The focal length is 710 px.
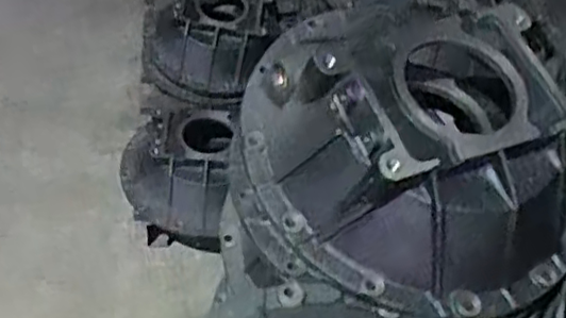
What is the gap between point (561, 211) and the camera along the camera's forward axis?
74.2 cm

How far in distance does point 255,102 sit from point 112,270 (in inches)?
44.64

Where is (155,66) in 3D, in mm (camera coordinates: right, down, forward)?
(-364, -265, 2015)

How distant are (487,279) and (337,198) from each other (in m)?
0.173

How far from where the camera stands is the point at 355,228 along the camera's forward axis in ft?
2.313

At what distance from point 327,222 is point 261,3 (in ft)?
3.951

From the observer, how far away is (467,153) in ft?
2.249

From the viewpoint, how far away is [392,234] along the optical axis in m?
0.697

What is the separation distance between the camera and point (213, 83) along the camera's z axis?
1.929 m

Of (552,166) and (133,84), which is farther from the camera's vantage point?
(133,84)

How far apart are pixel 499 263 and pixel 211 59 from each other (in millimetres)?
1285

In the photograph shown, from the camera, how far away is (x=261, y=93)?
779mm

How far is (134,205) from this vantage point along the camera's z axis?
1.671 m

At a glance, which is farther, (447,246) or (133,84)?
(133,84)

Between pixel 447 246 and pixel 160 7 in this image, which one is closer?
pixel 447 246

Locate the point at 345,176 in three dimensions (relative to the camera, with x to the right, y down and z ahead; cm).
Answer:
(6.0, 1.6, 69.6)

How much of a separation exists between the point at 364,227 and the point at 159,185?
0.985 meters

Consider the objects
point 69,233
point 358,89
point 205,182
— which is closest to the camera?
point 358,89

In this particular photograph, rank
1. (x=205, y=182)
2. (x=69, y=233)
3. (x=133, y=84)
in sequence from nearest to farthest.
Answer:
1. (x=205, y=182)
2. (x=69, y=233)
3. (x=133, y=84)

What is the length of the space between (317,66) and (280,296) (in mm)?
228

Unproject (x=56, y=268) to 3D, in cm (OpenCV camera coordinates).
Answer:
(-58.5, 28.4, 181.0)

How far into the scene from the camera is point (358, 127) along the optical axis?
26.78 inches

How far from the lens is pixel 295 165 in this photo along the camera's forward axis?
72.8cm
